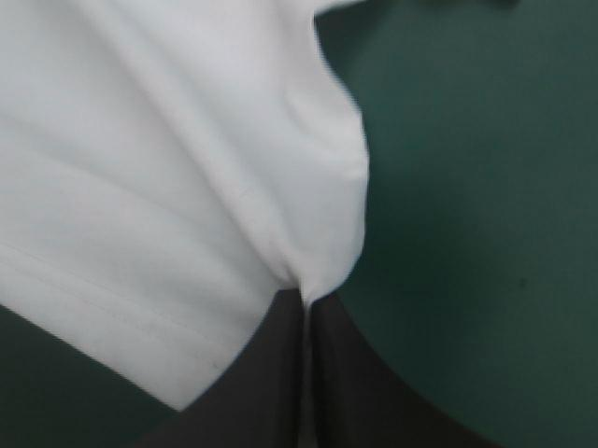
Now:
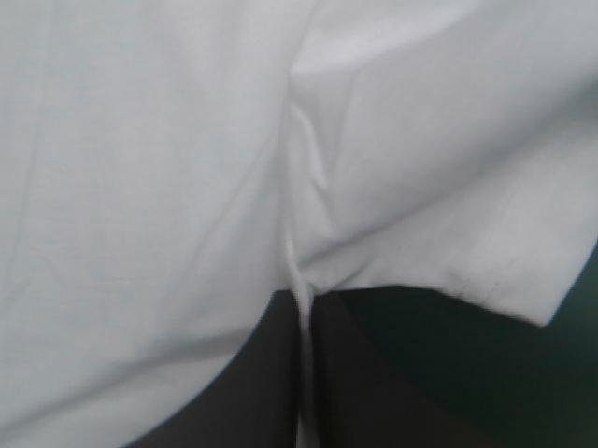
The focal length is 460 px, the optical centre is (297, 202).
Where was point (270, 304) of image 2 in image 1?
on the gripper
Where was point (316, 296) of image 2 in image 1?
on the gripper
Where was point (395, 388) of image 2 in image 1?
on the gripper
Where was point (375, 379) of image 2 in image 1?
on the gripper
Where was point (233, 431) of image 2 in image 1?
on the gripper
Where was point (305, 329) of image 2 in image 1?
on the gripper
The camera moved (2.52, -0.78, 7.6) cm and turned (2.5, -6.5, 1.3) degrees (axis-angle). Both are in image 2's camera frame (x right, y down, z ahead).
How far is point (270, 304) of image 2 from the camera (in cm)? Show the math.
Same point in image 1: it moves with the camera, so can't triangulate
Depth ≈ 10.9 cm
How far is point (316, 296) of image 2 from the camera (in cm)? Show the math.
Same point in image 1: it moves with the camera, so can't triangulate
Depth ≈ 11.3 cm
